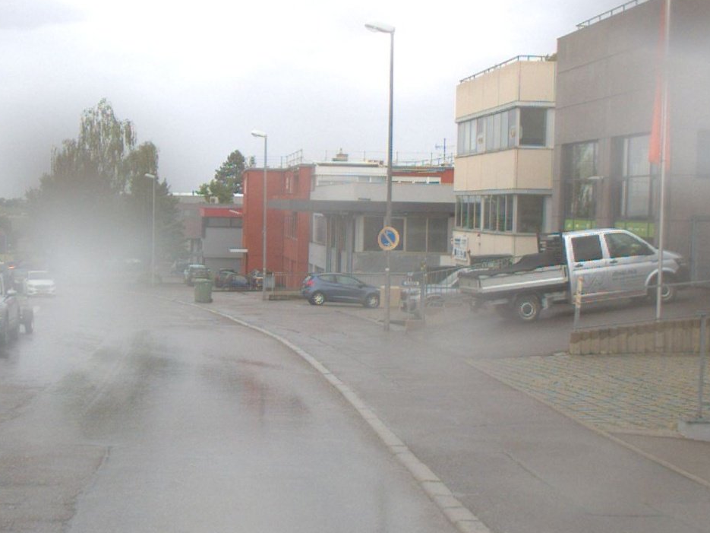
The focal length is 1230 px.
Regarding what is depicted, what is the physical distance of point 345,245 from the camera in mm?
74668

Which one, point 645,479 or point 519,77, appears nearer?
point 645,479

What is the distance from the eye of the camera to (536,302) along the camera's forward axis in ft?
99.7

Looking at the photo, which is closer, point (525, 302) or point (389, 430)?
point (389, 430)

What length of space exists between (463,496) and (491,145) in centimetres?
4463

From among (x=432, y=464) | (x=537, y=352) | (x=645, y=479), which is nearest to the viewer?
(x=645, y=479)

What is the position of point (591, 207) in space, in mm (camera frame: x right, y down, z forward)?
(7584, -1785, 40635)

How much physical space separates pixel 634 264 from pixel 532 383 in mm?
14135

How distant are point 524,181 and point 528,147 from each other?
1.25m

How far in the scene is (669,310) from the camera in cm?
2871

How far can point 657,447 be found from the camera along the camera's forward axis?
11.0 metres

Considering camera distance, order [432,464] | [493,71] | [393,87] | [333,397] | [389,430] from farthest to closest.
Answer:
1. [493,71]
2. [393,87]
3. [333,397]
4. [389,430]
5. [432,464]

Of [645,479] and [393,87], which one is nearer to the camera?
[645,479]

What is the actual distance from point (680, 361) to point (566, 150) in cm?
2267

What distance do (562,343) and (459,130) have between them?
116ft

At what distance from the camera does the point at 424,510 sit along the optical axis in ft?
28.1

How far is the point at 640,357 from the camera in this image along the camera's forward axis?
22.4m

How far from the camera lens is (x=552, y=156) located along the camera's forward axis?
4932cm

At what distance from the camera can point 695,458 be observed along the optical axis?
10496mm

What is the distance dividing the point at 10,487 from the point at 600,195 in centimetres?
3292

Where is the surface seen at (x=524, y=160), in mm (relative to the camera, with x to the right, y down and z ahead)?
(6596, -3950, 49173)

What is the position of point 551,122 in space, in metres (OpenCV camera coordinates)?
(7.70, -5.40, 49.35)

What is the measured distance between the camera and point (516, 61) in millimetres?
48999
